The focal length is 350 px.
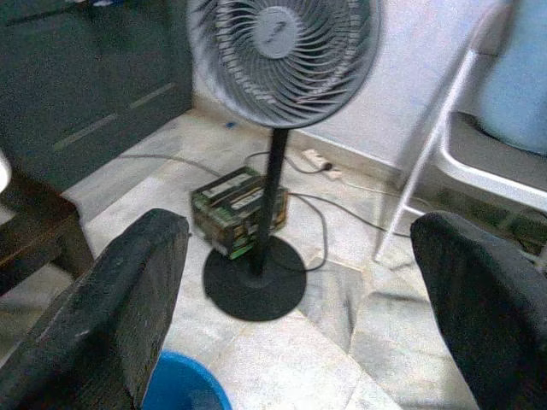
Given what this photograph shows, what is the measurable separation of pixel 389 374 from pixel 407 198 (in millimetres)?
464

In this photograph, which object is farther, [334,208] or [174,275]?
[334,208]

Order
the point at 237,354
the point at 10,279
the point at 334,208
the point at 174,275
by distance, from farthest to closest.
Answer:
the point at 334,208, the point at 237,354, the point at 10,279, the point at 174,275

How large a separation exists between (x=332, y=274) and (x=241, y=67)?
672 mm

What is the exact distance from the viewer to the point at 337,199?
120.3 cm

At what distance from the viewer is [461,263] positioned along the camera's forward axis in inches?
3.02

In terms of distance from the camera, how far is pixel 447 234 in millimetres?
84

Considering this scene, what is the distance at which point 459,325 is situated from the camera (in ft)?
0.254

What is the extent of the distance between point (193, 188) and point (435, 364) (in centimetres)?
86.6

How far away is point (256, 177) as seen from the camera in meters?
1.036

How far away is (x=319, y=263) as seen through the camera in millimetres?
1009

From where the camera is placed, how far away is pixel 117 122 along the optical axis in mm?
1164

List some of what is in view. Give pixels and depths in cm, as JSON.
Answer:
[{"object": "green box", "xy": [235, 209], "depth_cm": 92.1}]

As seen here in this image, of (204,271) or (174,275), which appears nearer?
(174,275)

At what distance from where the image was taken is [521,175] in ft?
2.570

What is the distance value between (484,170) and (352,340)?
512mm

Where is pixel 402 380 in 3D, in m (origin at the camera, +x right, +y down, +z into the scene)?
(0.304, 0.419, 0.808)

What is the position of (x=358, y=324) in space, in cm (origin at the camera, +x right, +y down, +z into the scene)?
(22.2, 31.5, 89.2)
